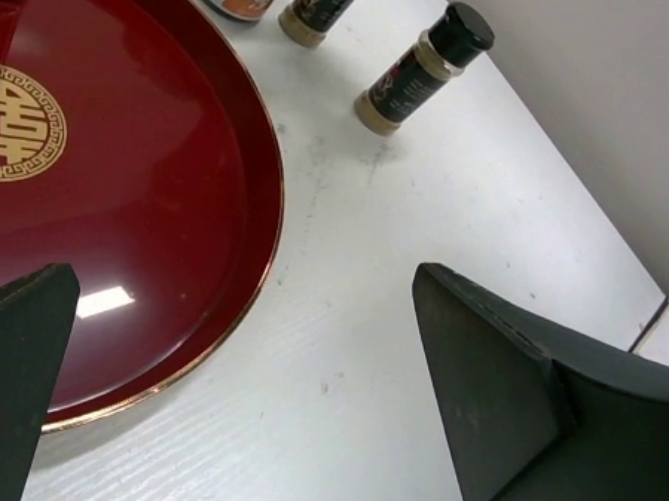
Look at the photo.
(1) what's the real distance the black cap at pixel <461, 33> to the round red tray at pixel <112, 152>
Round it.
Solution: about 9 in
